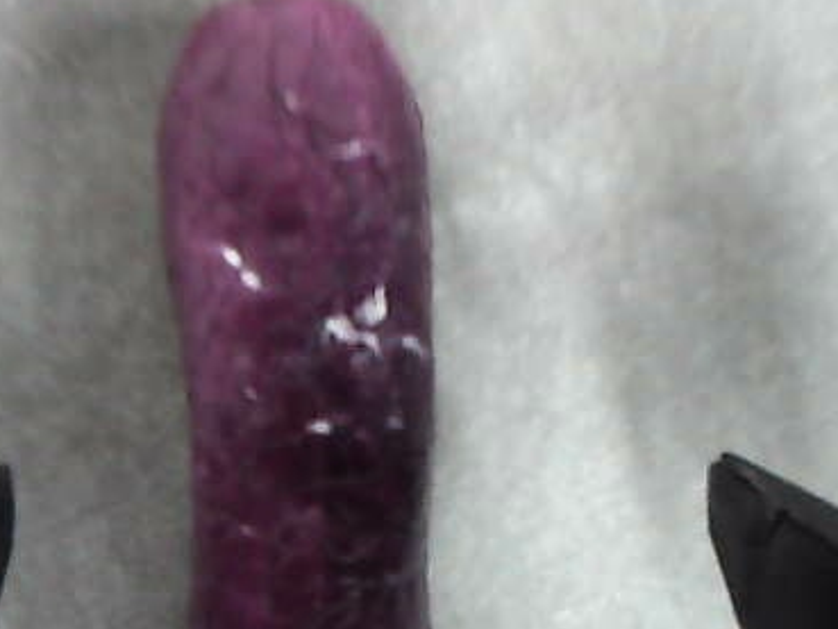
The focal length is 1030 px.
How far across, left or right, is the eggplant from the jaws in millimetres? left: 8 mm
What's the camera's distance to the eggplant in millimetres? 135 mm
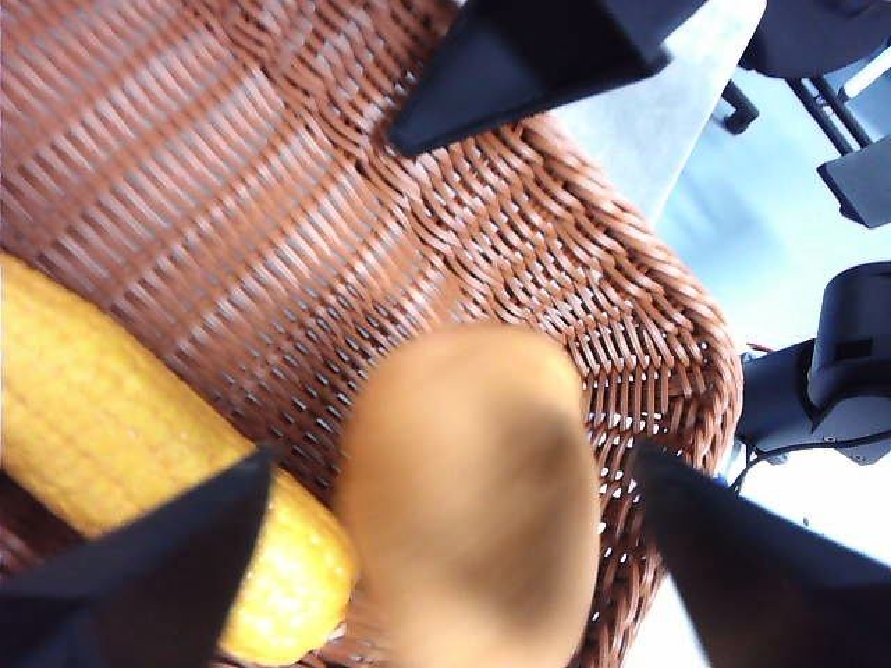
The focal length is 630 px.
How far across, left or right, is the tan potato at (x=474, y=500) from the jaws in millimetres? right: 5 mm
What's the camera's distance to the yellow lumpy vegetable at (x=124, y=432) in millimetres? 173 mm
